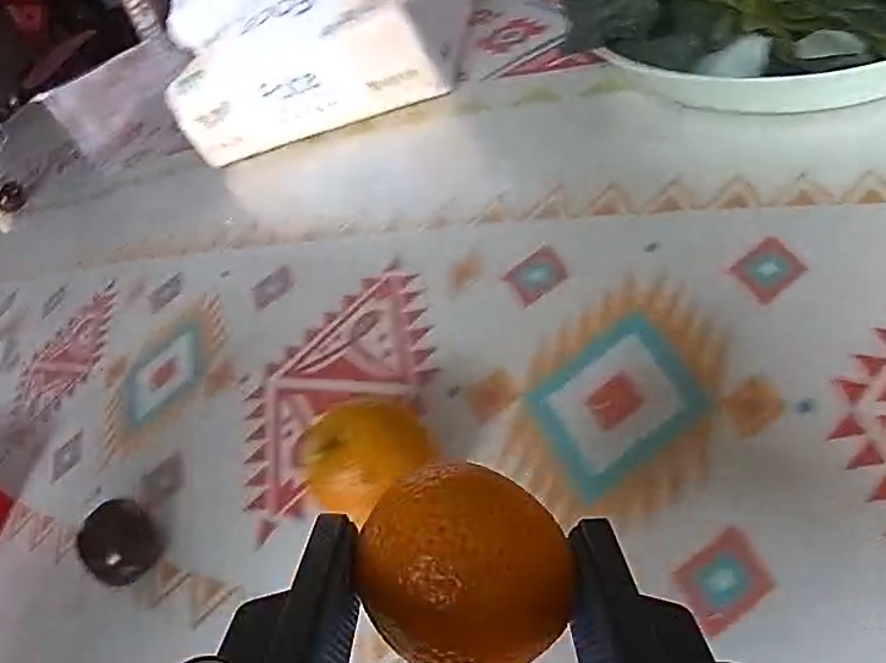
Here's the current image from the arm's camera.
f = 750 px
[request] will need to grip the orange @ (x=463, y=576), how wide is it
I need it in centimetres. Tell me briefly.
[reply] Roughly 3.4 cm.
[request] What's the range from the camera to the white tissue box @ (x=355, y=48)? I need it in centimetres. Tell me briefly.
[reply] It's about 30.8 cm away.
[request] Estimate how far from the lens the orange @ (x=463, y=576) is. I need it in centimetres. Tell me briefly.
[reply] I'd say 10.1 cm.
